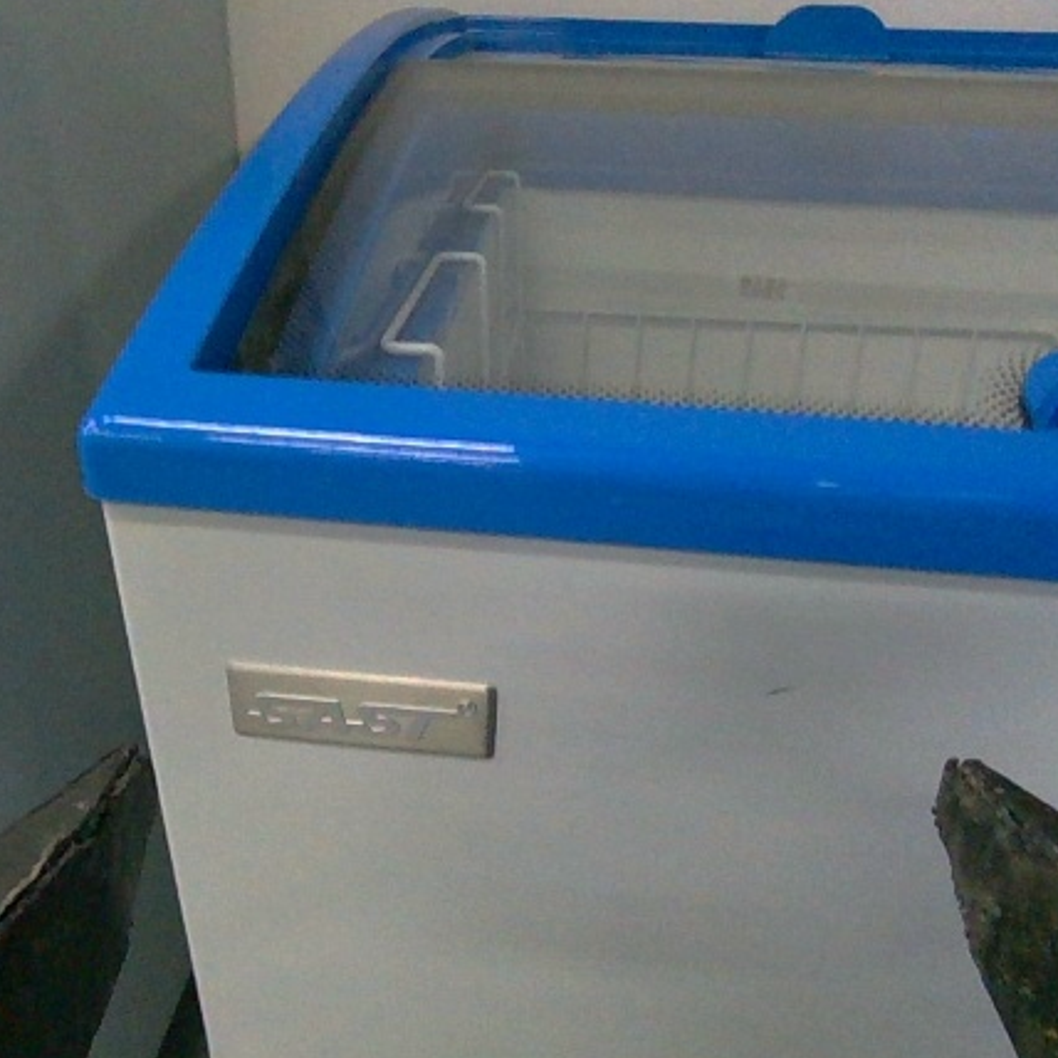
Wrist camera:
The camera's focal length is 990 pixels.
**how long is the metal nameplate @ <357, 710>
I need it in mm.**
74 millimetres

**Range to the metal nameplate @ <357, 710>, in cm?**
26.9 centimetres

